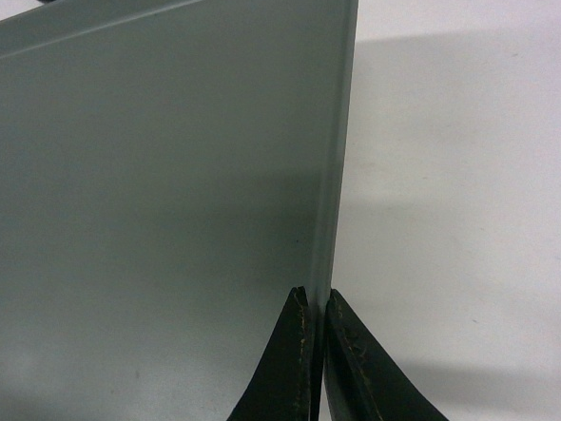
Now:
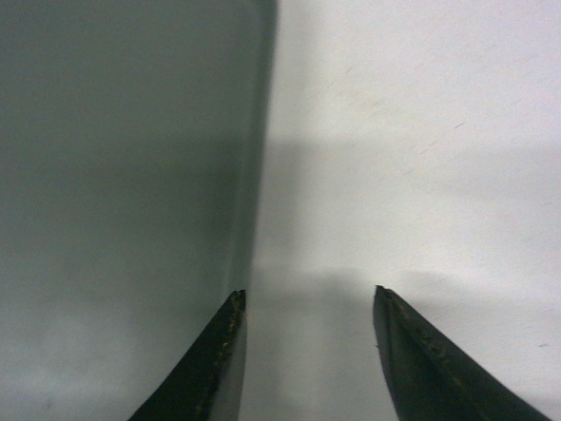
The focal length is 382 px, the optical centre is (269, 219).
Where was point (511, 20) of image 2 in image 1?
[486, 105]
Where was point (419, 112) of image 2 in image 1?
[416, 171]
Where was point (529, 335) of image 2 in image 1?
[485, 326]
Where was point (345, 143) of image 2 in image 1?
[363, 192]
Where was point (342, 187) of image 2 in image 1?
[359, 222]
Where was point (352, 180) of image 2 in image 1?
[366, 217]
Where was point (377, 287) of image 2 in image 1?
on the gripper
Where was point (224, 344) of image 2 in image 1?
on the gripper
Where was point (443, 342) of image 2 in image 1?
on the gripper
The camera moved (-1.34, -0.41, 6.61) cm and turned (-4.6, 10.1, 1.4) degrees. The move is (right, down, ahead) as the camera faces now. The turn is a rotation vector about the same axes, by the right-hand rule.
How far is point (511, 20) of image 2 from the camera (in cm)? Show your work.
Match in image 1: (486, 105)
Lens distortion: small
Without the rotation = (486, 105) rotated by (4.6, -10.1, -1.4) degrees = (406, 77)
Disparity in x = 406 - 511 = -105 px
Pixels from centre = 406 - 269 = 137 px
Depth = (focal length · move right - pixels from centre · move ahead) / disparity = (382 · (-1.34) - 137 · 6.61) / (-105) = (-511.88 - 905.57) / (-105) = -1417.45 / (-105) = 13.5 cm
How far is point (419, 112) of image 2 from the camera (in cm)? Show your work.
Match in image 1: (416, 171)
Lens distortion: small
Without the rotation = (416, 171) rotated by (4.6, -10.1, -1.4) degrees = (343, 140)
Disparity in x = 343 - 419 = -76 px
Pixels from centre = 343 - 269 = 74 px
Depth = (focal length · move right - pixels from centre · move ahead) / disparity = (382 · (-1.34) - 74 · 6.61) / (-76) = (-511.88 - 489.14) / (-76) = -1001.02 / (-76) = 13.2 cm
